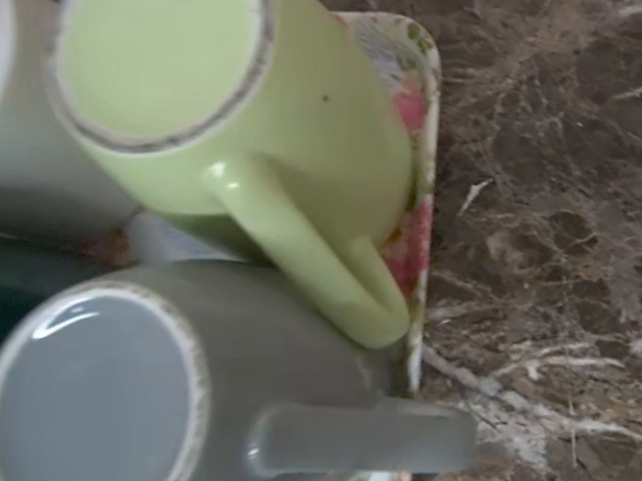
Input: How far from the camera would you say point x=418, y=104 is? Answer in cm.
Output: 23.8
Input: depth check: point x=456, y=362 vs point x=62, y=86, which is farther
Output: point x=456, y=362
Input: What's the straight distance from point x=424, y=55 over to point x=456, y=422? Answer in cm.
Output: 13.3
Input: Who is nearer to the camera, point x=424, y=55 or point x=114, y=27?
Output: point x=114, y=27
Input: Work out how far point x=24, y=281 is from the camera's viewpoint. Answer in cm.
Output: 21.2
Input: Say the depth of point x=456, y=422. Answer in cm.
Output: 17.3
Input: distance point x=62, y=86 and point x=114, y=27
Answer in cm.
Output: 1.8
